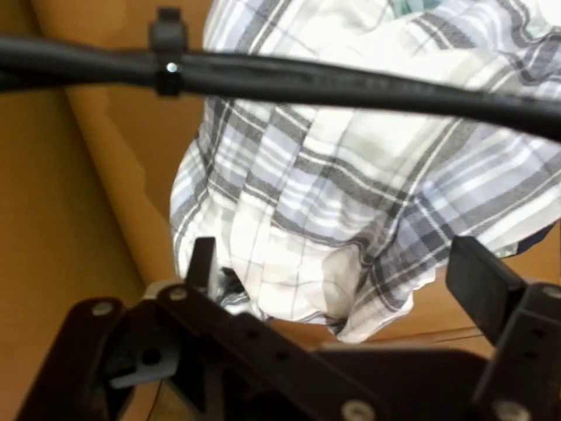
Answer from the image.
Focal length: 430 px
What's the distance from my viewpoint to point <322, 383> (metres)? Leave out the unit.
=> 0.075
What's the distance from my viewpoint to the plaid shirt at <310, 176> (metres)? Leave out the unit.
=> 0.249
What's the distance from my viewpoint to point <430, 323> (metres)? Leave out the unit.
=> 0.562
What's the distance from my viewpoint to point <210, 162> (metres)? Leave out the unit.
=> 0.285
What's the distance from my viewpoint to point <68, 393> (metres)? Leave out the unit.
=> 0.079
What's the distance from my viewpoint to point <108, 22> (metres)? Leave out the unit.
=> 0.444
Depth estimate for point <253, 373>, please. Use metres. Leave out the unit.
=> 0.082
